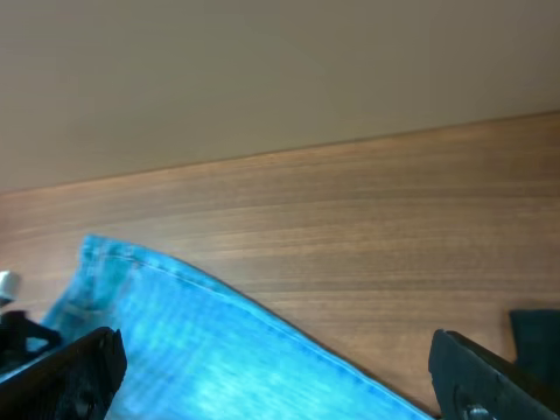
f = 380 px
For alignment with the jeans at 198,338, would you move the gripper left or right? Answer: Left.
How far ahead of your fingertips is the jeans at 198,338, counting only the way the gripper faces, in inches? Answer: Roughly 12.4in.
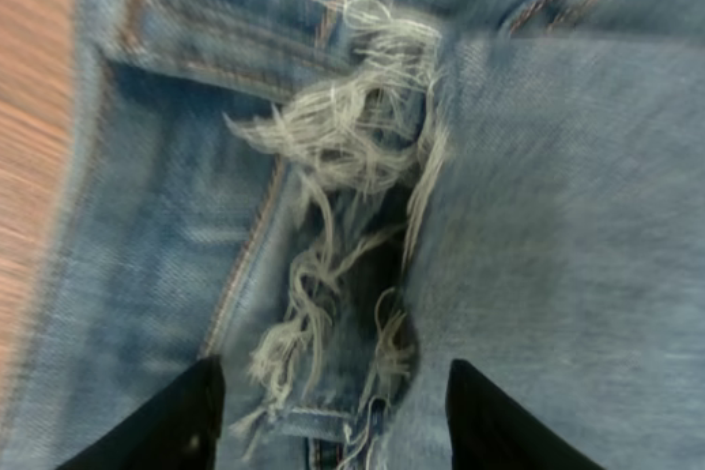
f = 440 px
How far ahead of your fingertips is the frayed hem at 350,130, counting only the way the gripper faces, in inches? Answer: Roughly 1.6in.
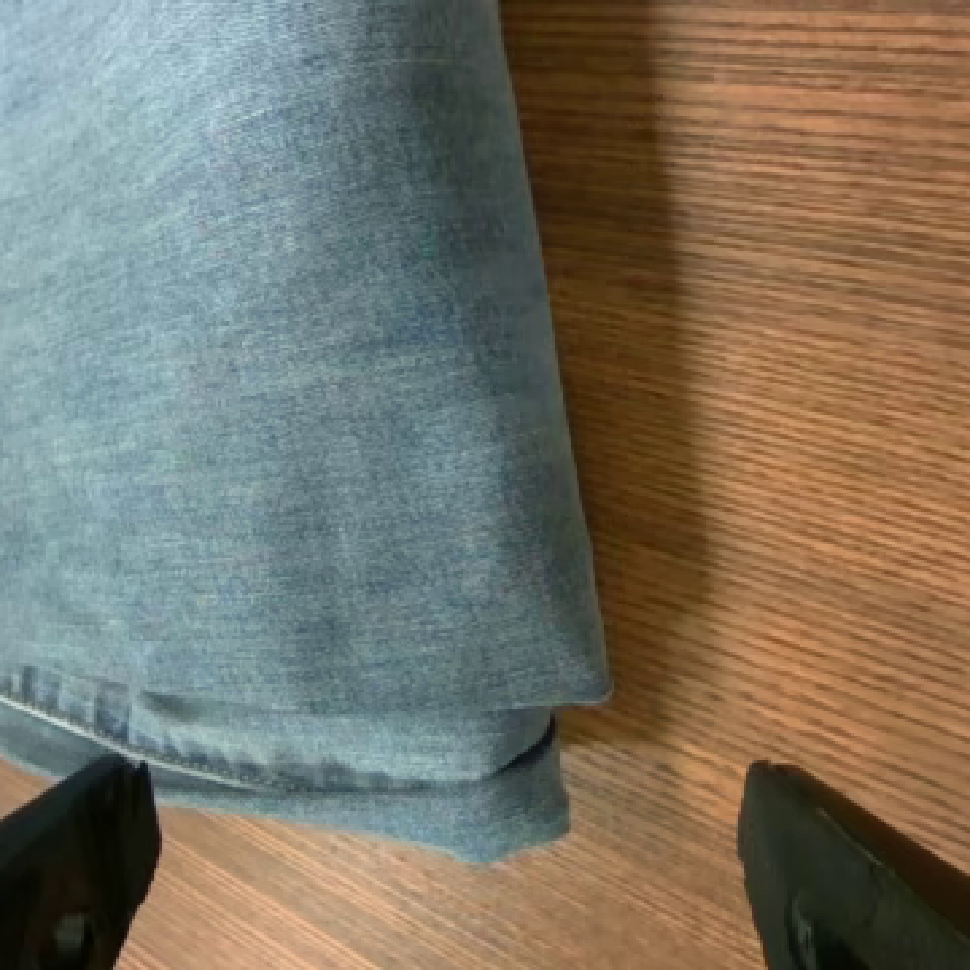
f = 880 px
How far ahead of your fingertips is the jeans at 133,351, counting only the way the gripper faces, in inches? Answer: Roughly 4.8in.
